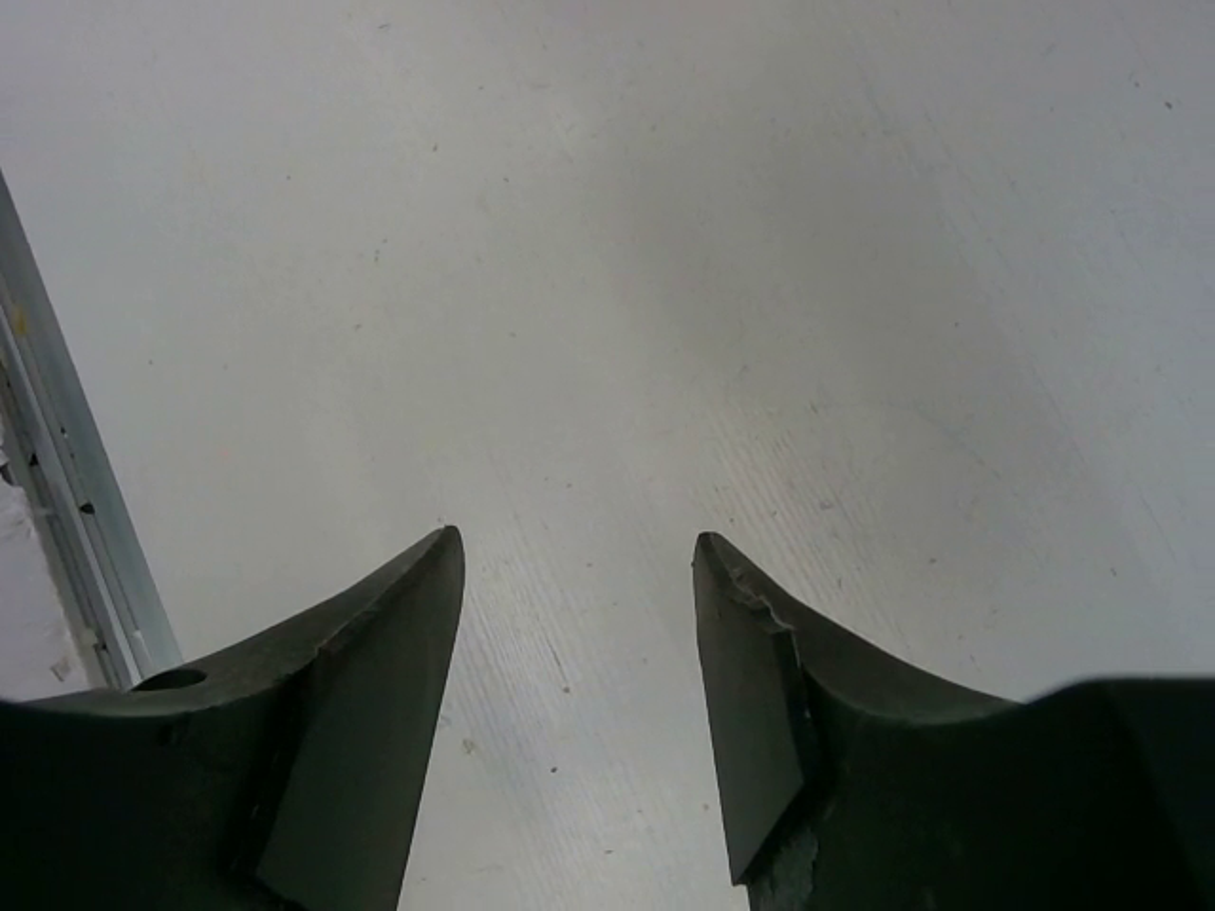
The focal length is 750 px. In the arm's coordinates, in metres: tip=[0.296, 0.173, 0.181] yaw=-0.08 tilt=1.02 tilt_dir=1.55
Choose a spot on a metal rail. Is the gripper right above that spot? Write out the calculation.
Metal rail: pixel (67, 494)
Going straight down, the gripper lands at: (628, 557)
Offset right in the image ≈ -0.267 m
Offset up in the image ≈ 0.027 m
Image right, in the arm's axes = (cos(yaw), sin(yaw)) = (cos(-0.08), sin(-0.08)) = (0.997, -0.080)
Image up, in the arm's axes = (-sin(yaw), cos(yaw)) = (0.080, 0.997)
Move = offset right * image right + offset up * image up = -0.267 * (0.997, -0.080) + 0.027 * (0.080, 0.997) = (-0.264, 0.048) m
New position = tip + move = (0.296, 0.173) + (-0.264, 0.048) = (0.032, 0.221) m
Distance to move = sqrt((-0.264)^2 + 0.048^2) = 0.268 m
Lined up (within 0.02 m)? 0.268 >= 0.02, so no
